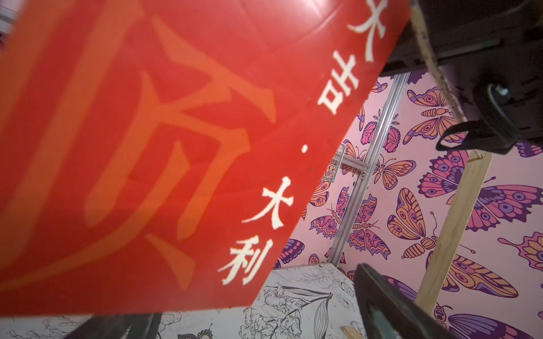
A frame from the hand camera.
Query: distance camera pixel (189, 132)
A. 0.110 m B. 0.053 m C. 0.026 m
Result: B. 0.053 m
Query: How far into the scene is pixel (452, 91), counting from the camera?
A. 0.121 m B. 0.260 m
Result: A. 0.121 m
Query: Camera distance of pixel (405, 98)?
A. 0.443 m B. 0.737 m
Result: B. 0.737 m
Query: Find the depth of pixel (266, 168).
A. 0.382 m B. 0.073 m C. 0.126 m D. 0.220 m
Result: B. 0.073 m
